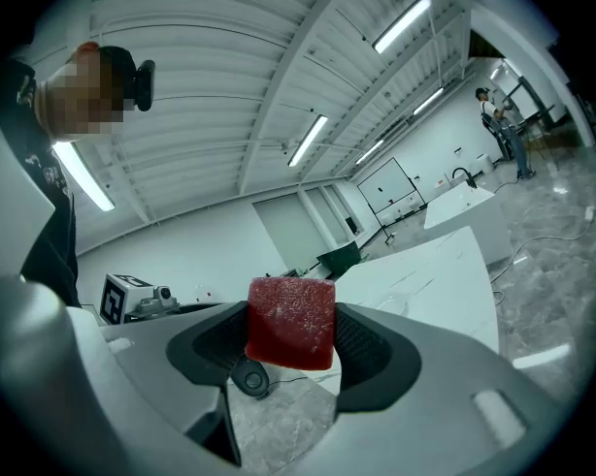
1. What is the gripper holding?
It is holding a dark red, roughly square block with a textured surface.
2. In terms of distance to the camera, which is greater: pixel <422, 189> or the spot at <291, 322>?
Pixel <422, 189>.
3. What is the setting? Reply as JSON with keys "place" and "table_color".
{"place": "large indoor room", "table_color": "white"}
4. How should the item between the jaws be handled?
Keep a gentle, even grip on its two sides so it is neither crushed nor dropped.
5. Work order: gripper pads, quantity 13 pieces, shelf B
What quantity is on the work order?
The work order lists 13 pieces.
6. How far is pixel <410, 264> away from the spot at <291, 322>?
2.2 feet.
